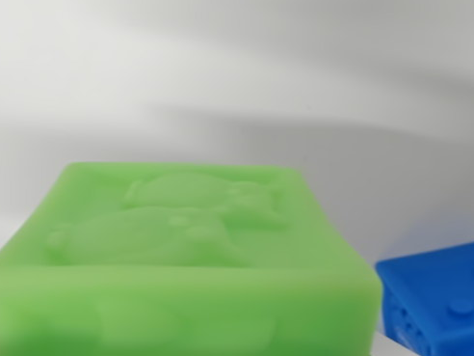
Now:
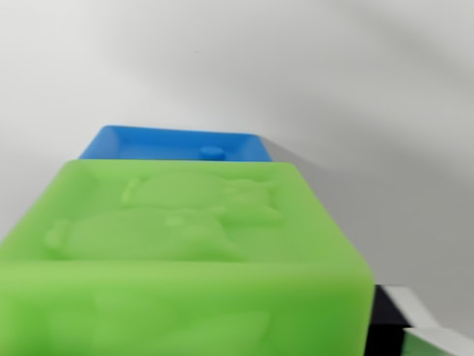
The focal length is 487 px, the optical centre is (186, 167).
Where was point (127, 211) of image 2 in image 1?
moved
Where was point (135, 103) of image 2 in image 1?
[400, 240]
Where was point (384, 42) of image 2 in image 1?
out of view
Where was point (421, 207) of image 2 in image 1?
out of view
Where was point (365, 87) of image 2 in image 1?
out of view
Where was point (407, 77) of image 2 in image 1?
out of view
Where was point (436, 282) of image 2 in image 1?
out of view
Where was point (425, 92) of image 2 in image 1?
out of view
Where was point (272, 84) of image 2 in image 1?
out of view
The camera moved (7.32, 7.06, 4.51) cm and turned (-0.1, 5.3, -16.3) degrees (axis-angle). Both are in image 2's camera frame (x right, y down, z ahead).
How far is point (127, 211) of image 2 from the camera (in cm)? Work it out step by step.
In image 1: it moved, so can't triangulate
Estimated depth ≈ 8.9 cm
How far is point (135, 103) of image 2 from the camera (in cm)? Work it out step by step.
In image 1: (400, 240)
Lens distortion: small
Without the rotation = (400, 240) rotated by (0.1, -5.3, 16.3) degrees = (321, 286)
Disparity in x = 321 − 135 = 186 px
Pixels from centre = 321 − 186 = 135 px
Depth = (focal length × move right − pixels from centre × move ahead) / disparity = (487 × 7.32 − 135 × 4.51) / 186 = (3564.84 − 608.85) / 186 = 2955.99 / 186 = 15.9 cm
